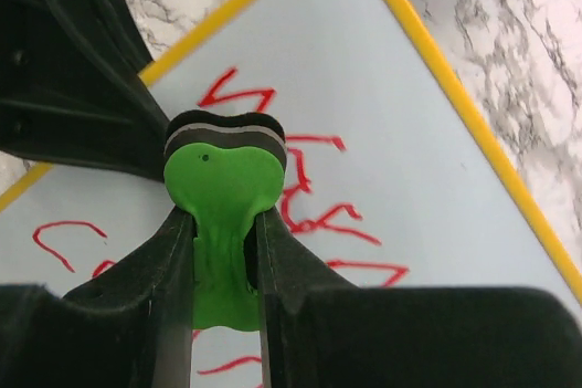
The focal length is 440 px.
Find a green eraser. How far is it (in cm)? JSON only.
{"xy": [222, 174], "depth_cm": 12.2}
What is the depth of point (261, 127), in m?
0.132
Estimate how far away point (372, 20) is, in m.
0.146
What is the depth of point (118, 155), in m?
0.179
